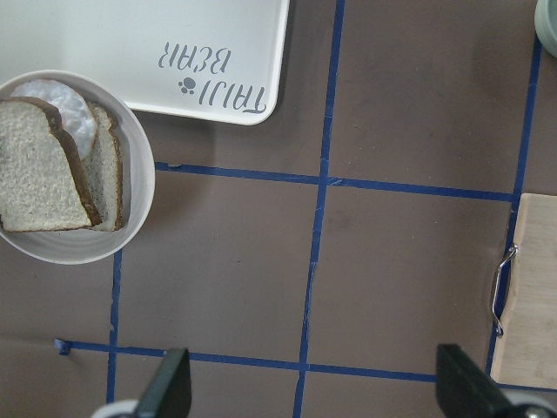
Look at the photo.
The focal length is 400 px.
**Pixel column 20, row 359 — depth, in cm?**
approximately 52.2cm

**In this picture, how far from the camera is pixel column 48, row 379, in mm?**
approximately 524mm

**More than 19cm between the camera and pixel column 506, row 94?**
yes

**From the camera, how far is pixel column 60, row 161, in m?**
approximately 0.381m

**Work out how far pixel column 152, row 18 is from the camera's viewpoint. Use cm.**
approximately 47.4cm

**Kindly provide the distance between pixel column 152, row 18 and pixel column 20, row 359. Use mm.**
approximately 461mm

